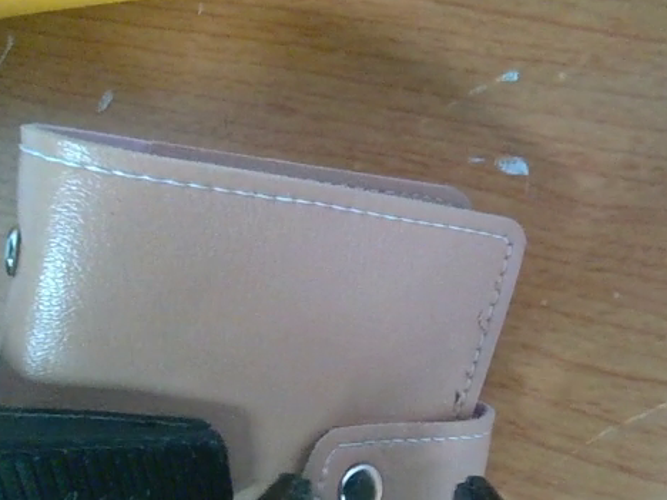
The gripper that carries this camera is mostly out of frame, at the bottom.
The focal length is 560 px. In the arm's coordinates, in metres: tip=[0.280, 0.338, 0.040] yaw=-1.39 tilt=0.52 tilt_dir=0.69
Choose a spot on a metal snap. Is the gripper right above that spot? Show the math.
Metal snap: pixel (359, 486)
Where the gripper would land: (388, 499)
Gap right in the image ~ -0.003 m
Gap up in the image ~ 0.004 m
Image right, in the arm's axes = (cos(yaw), sin(yaw)) = (cos(-1.39), sin(-1.39)) = (0.180, -0.984)
Image up, in the arm's axes = (-sin(yaw), cos(yaw)) = (0.984, 0.180)
Move = gap right * image right + gap up * image up = -0.003 * (0.180, -0.984) + 0.004 * (0.984, 0.180) = (0.003, 0.004) m
Goal = tip + move = (0.280, 0.338) + (0.003, 0.004) = (0.283, 0.342) m
Distance to move = sqrt(0.003**2 + 0.004**2) = 0.005 m
Lined up (within 0.02 m)? 0.005 < 0.02, so yes
